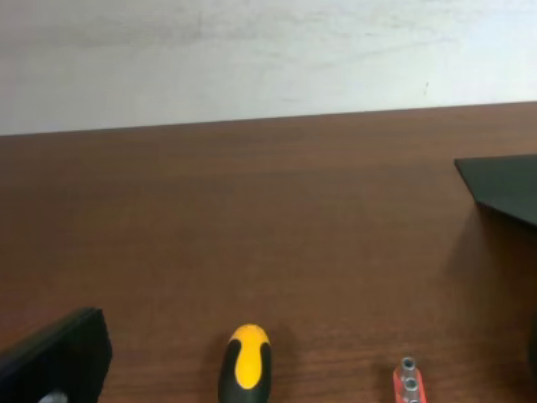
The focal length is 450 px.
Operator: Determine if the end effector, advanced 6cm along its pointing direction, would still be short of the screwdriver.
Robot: Yes
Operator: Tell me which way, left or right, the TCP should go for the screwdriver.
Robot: To grasp the screwdriver, the jaws have to slide left.
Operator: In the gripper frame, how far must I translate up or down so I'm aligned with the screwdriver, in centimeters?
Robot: The up/down move of the end effector in its own frame that lines it up with the screwdriver is 13.6cm down.
